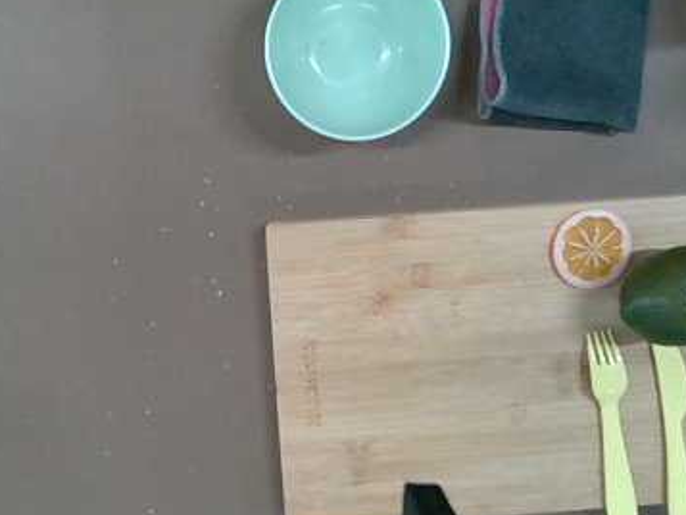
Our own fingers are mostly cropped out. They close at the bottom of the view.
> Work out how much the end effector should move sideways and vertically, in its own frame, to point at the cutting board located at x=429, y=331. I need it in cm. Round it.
right by 15cm, down by 6cm
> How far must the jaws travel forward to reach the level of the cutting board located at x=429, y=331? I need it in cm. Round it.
37cm
